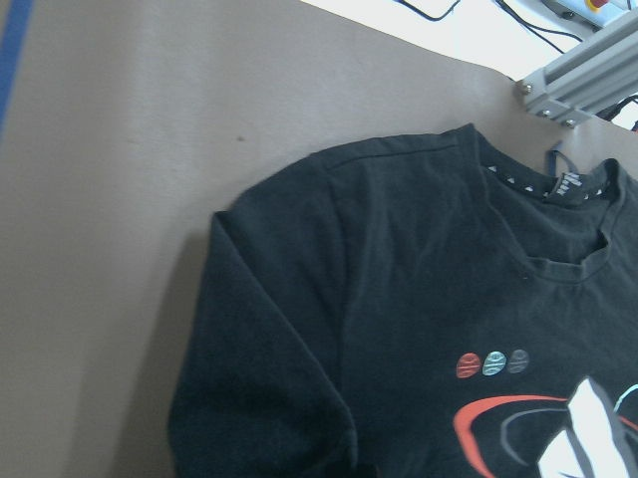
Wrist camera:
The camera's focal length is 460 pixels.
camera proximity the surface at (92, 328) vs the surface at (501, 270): surface at (92, 328)
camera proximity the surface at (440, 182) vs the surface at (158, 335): surface at (158, 335)
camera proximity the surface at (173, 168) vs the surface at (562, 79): surface at (173, 168)
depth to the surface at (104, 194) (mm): 230
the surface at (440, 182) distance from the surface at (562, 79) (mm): 143
